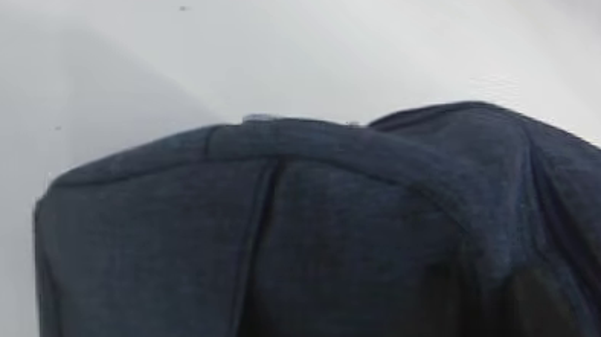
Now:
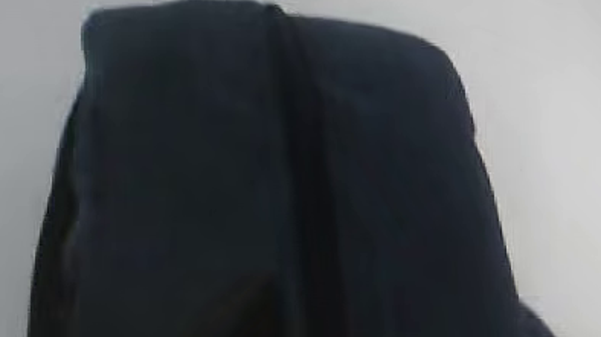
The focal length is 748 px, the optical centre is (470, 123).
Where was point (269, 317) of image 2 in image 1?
on the gripper
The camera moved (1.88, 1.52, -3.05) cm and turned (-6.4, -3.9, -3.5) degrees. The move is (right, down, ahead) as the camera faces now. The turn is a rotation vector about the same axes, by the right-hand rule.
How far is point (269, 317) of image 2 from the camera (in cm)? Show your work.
Match in image 1: it moves with the camera, so can't triangulate
Depth by eye ~ 10.9 cm
